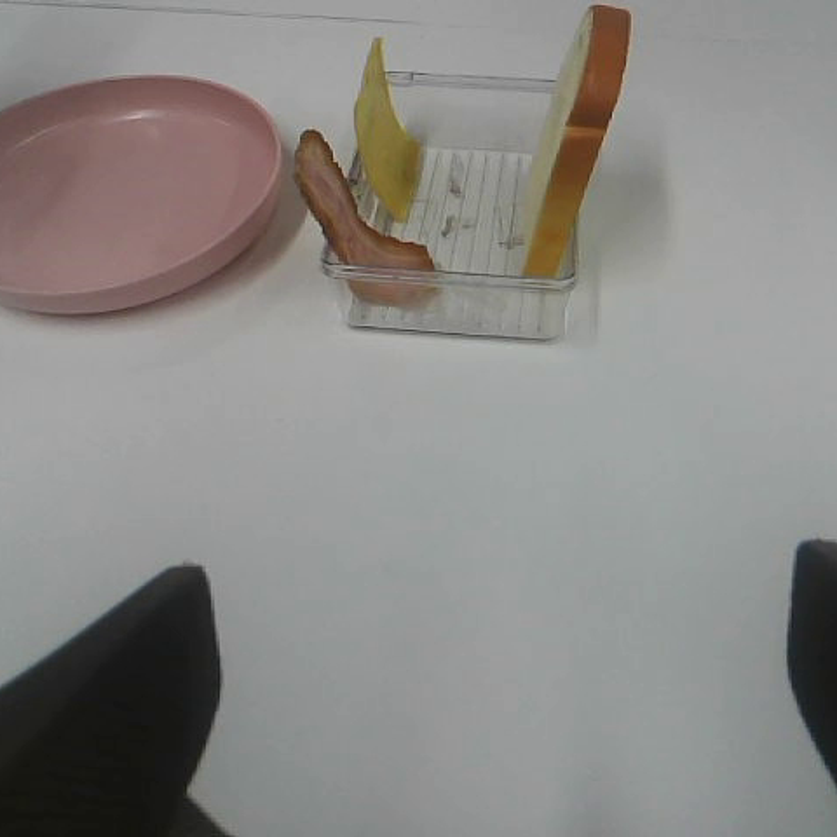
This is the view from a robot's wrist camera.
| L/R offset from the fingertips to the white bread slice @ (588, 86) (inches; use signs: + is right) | 2.1 |
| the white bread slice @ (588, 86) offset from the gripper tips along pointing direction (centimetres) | 33.9 |
